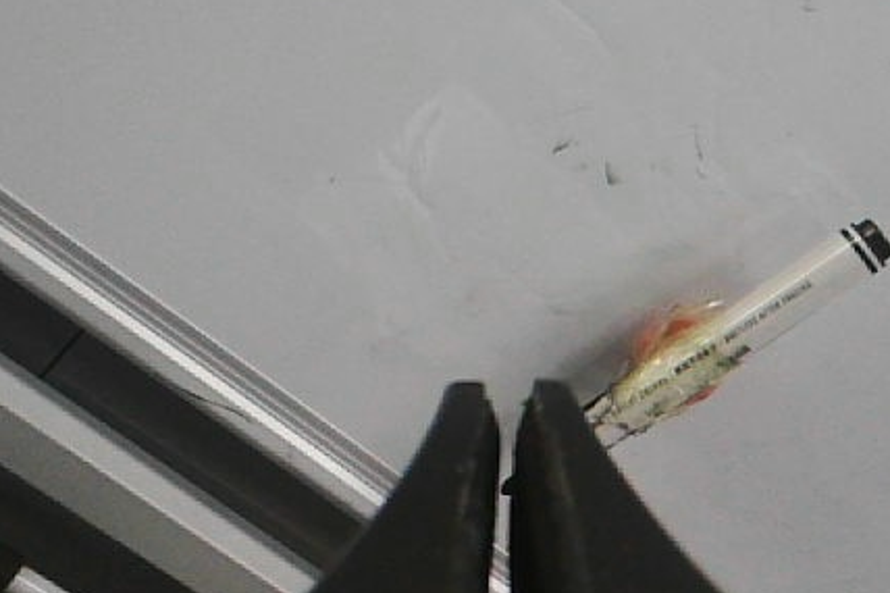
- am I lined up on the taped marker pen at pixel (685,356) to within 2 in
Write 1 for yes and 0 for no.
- 0
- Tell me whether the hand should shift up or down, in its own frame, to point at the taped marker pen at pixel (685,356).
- down
